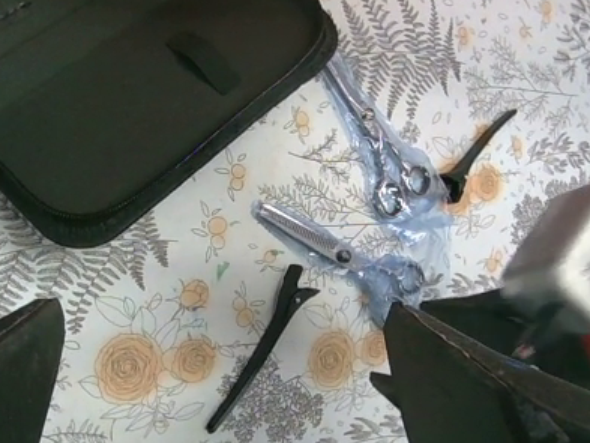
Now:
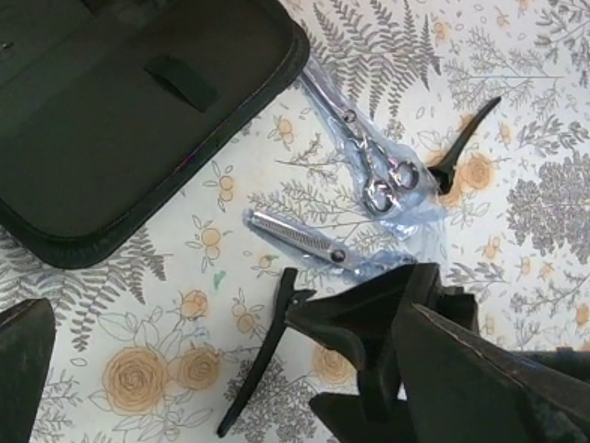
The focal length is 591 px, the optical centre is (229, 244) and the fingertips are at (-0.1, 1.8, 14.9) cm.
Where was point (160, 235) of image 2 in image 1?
[166, 219]
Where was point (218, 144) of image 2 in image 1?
[237, 131]
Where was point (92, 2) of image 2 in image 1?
out of view
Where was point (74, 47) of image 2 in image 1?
[94, 13]
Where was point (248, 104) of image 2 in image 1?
[271, 92]
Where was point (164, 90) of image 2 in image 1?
[185, 69]
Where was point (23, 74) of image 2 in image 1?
[38, 36]
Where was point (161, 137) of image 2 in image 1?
[178, 117]
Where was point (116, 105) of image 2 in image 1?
[133, 80]
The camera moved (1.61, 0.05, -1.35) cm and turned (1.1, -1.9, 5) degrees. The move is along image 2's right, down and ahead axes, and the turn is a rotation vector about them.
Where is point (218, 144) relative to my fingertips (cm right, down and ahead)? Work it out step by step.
Match in image 1: (237, 131)
Lens distortion: small
With the camera's turn undone = (237, 131) rotated by (-1.1, 1.9, -5) degrees = (247, 142)
Shift in x = 247 - 218 = 29 px
Pixels from centre = 247 - 229 = 18 px
Depth = (focal length × move right - pixels from centre × move ahead) / shift = (591 × 1.61 - 18 × (-1.35)) / 29 = (951.51 - (-24.3)) / 29 = 975.81 / 29 = 33.6 cm
Right of the camera = (x - centre x) × depth / focal length = (218 - 229) × 33.6 / 591 = -0.6 cm
Down from the camera = (y - centre y) × depth / focal length = (144 - 244) × 33.6 / 591 = -5.7 cm
Offset = (right, down, depth) - fingertips = (-0.6, -5.7, 33.6) - (-0.1, 1.8, 14.9) = (-0.5, -7.5, 18.7) cm
Is that point where the fingertips would close? no
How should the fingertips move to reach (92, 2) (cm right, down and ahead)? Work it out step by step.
Match in image 1: out of view, so can't triangulate
Estimated depth ≈ 33.6 cm
Right of the camera ≈ -7.9 cm
Down from the camera ≈ -13.9 cm
Offset = (right, down, depth) - fingertips = (-7.9, -13.9, 33.6) - (-0.1, 1.8, 14.9) = (-7.8, -15.7, 18.7) cm
Is that point where the fingertips would close? no
